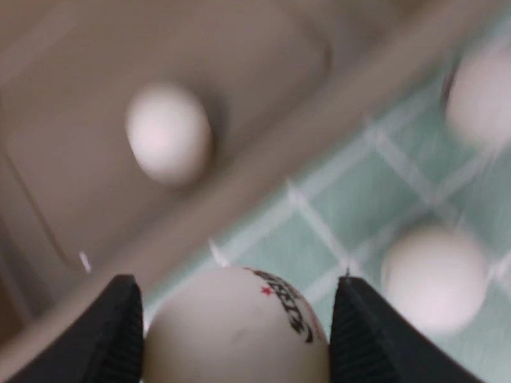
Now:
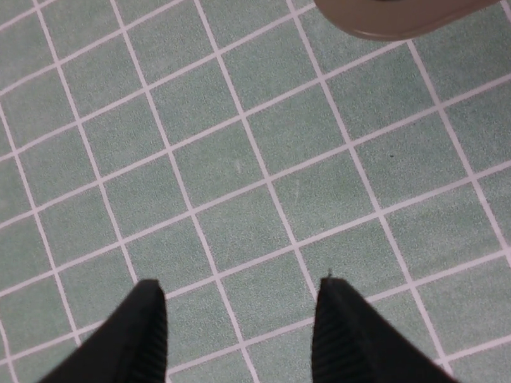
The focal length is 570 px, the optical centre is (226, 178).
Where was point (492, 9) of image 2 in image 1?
hidden
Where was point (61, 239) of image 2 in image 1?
out of view
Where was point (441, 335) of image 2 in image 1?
out of view
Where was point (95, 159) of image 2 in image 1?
out of view
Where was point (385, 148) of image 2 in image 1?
out of view
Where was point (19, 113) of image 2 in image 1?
out of view
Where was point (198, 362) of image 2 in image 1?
out of view
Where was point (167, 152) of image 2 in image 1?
out of view
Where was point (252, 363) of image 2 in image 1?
out of view
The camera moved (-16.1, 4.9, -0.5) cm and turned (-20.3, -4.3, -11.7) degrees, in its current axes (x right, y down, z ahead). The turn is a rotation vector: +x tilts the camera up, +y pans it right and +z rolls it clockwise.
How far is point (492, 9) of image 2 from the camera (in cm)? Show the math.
Match in image 1: hidden, so can't triangulate
Depth by eye ≈ 28.8 cm
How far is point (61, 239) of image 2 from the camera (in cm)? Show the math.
Match in image 1: out of view, so can't triangulate
Depth by eye ≈ 34.6 cm
